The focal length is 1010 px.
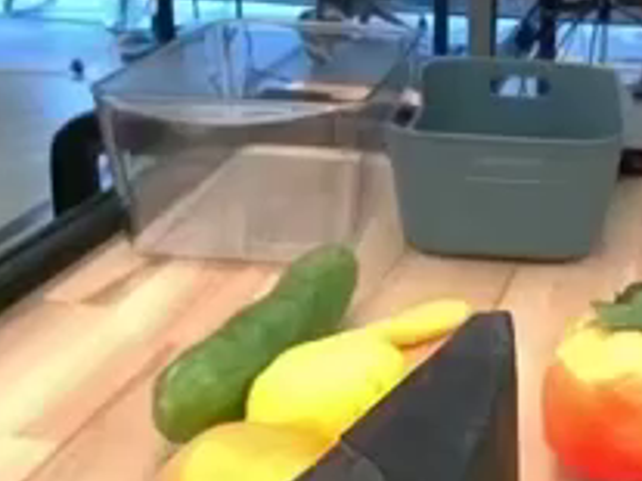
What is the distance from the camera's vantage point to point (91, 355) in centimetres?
50.7

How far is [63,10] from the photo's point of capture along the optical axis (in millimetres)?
5068

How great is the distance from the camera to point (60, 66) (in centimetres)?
456.5

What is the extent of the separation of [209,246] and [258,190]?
5.2 cm

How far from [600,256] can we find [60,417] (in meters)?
0.316

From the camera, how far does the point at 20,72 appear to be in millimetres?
4462

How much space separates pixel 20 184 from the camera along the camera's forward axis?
3.259m

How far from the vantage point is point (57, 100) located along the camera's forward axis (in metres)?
4.137

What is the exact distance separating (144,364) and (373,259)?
0.162 meters

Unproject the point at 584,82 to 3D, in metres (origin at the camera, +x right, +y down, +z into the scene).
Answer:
(0.190, -0.114, 0.700)

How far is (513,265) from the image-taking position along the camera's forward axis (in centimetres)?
58.4

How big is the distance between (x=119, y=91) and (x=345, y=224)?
16.0 centimetres

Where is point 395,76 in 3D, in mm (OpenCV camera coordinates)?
(48, -103, 625)

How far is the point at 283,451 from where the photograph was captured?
0.335 m

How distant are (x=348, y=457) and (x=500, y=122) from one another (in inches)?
26.31

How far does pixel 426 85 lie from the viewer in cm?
72.6

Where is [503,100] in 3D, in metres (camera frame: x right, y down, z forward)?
(0.135, -0.102, 0.721)
